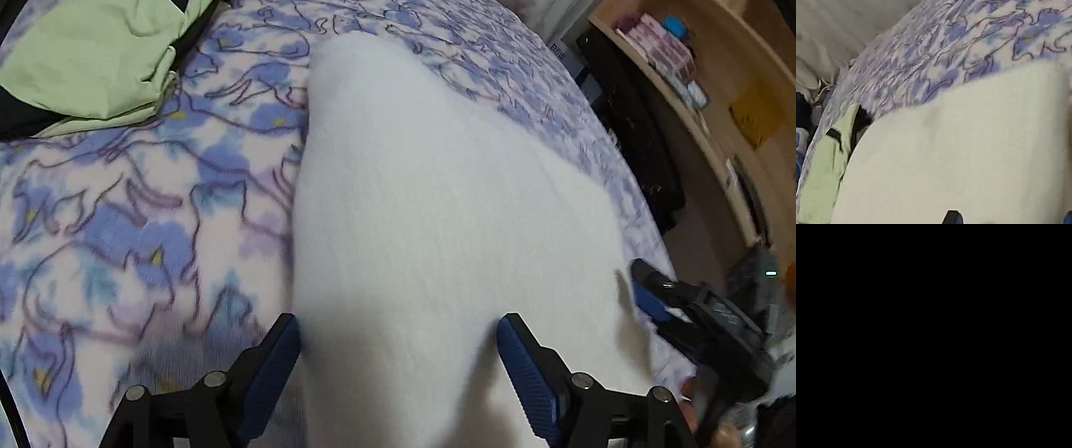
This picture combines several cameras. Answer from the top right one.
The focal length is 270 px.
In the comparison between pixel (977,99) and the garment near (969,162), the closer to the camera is the garment near (969,162).
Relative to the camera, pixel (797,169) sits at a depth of 41 inches.
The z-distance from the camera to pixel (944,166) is 8 inches.
